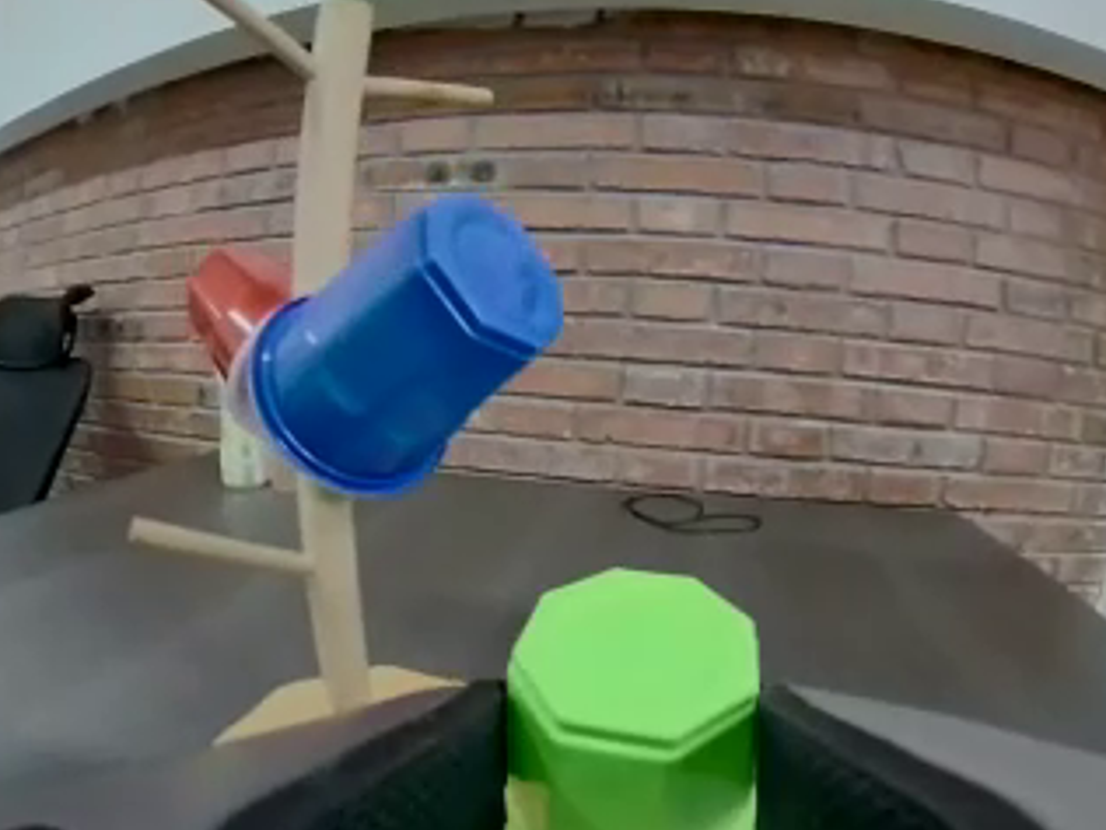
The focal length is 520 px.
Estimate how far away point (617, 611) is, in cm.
11.2
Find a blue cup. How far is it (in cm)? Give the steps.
Pixel: (365, 372)
Endpoints: (348, 268), (462, 423)
Size in pixels = √((462 - 348)² + (423 - 268)²) = 192 px
Physical size ≈ 5.1 cm
Depth = focal length · physical size / size in pixels = 520 · 5.1 / 192 = 13.8 cm
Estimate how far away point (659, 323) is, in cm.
71.9
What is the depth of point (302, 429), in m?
0.138
